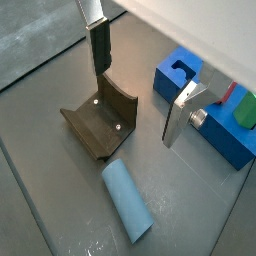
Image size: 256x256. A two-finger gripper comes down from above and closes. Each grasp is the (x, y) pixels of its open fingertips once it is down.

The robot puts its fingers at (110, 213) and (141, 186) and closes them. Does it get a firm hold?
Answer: Yes

